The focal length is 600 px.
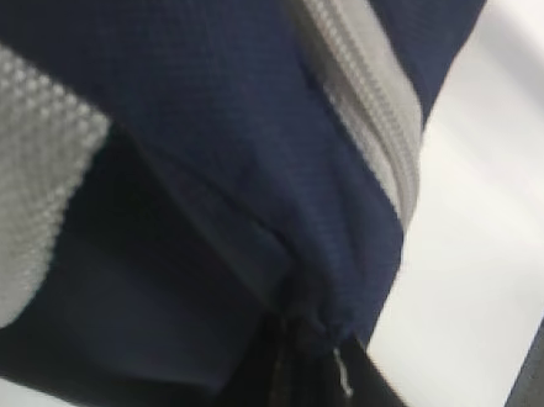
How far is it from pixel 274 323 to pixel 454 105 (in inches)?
12.64

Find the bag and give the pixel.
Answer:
(173, 111)

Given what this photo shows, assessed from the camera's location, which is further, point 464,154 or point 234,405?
point 464,154

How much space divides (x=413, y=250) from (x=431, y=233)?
1.8 centimetres

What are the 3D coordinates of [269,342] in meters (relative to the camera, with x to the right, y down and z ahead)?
(0.000, 0.023, 0.103)

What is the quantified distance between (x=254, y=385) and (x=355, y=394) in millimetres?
15

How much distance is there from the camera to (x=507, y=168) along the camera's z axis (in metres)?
0.40

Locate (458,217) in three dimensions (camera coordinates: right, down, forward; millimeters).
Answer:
(115, 9, 373)

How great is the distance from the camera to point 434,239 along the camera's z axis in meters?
0.36

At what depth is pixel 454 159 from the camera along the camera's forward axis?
384 mm

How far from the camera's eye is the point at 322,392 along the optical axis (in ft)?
0.30

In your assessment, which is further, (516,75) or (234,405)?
(516,75)

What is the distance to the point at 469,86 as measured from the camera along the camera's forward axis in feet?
1.34

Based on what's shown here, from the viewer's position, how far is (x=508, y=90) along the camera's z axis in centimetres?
42.5

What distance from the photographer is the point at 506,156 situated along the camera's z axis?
0.41 metres

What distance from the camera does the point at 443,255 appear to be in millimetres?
361

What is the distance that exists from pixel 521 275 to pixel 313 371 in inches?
12.89
